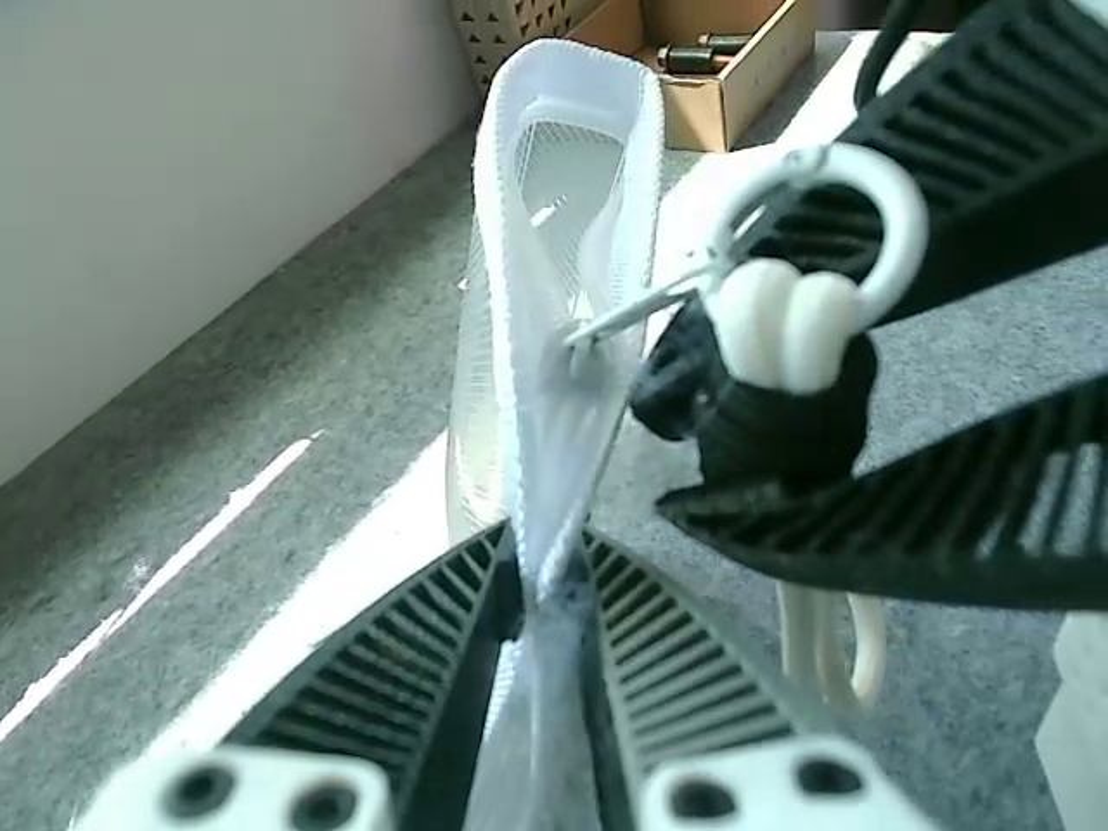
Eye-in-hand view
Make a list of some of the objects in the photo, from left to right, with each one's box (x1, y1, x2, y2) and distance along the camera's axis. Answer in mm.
dark battery: [658, 45, 731, 74]; 599 mm
dark battery: [698, 33, 753, 55]; 589 mm

